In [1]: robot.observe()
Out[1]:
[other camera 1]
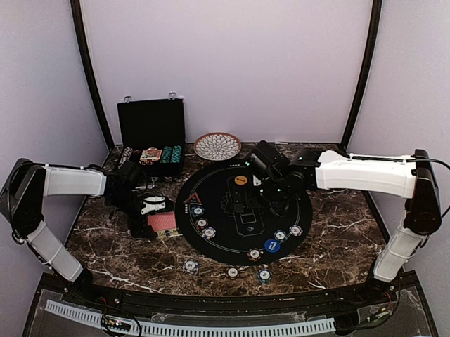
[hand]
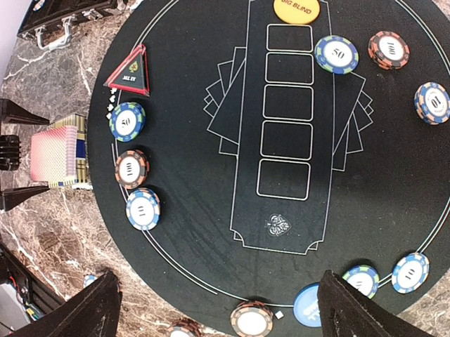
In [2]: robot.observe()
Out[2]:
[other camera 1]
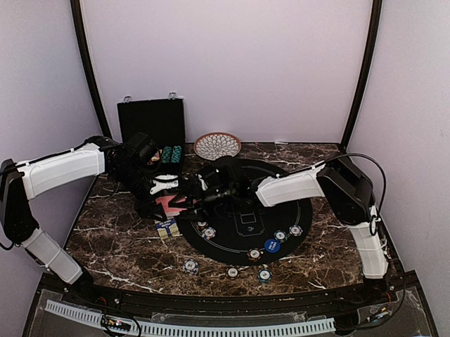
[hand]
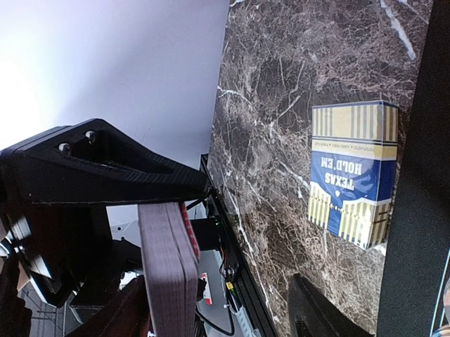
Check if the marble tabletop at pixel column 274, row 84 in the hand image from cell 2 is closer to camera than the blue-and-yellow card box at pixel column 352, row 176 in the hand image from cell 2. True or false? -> false
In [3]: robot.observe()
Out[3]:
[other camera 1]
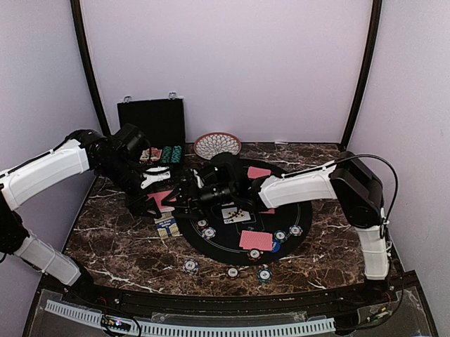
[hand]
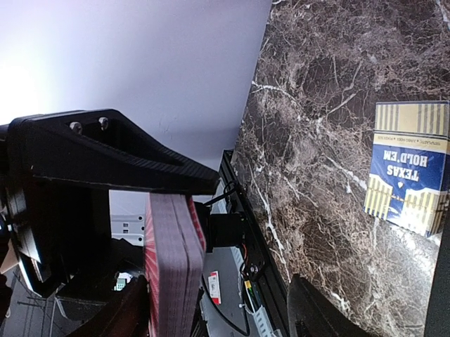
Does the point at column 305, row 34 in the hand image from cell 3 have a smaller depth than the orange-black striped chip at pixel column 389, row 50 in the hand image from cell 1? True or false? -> false
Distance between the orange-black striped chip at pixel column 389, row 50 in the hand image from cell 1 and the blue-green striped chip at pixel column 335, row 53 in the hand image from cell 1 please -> about 0.057 metres
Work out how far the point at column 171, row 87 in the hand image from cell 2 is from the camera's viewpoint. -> about 0.475 metres
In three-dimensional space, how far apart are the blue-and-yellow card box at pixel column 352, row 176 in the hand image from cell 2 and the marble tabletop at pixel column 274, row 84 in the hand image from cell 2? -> about 0.158 metres
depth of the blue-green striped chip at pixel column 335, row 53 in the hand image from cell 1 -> about 0.184 metres
